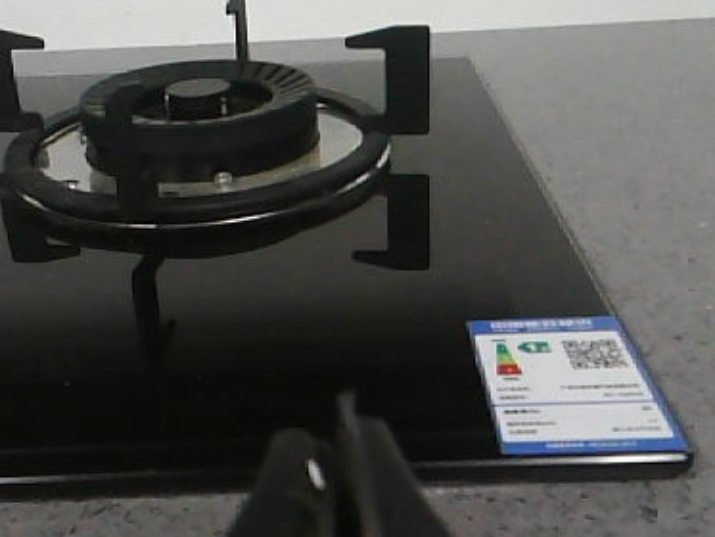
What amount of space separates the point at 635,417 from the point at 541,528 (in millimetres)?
44

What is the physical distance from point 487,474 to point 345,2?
504 millimetres

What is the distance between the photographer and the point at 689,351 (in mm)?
296

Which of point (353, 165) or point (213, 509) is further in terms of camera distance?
point (353, 165)

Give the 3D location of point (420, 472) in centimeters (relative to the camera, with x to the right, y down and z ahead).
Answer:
(1.6, 5.1, 24.0)

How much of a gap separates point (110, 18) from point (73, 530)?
20.73 inches

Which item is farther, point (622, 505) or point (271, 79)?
point (271, 79)

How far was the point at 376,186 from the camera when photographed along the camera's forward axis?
0.408 m

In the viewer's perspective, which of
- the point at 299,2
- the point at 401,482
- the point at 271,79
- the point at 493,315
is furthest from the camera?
the point at 299,2

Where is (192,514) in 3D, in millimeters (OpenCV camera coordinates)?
(-41, 61, 234)

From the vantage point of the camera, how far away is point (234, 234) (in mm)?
365

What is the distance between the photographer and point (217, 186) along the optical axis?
1.270ft

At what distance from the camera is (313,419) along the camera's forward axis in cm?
25.8

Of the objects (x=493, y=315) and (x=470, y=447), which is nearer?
(x=470, y=447)

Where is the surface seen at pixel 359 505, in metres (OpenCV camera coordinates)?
(0.000, 0.023, 0.092)

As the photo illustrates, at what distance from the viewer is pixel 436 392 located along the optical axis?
26.6 cm

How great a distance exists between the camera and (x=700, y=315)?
31.6cm

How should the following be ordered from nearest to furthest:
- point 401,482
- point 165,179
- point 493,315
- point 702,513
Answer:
point 401,482
point 702,513
point 493,315
point 165,179

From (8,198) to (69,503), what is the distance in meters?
0.209

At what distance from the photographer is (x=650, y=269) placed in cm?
34.6

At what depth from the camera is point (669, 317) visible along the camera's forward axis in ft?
1.037

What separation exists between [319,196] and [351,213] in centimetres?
1.6
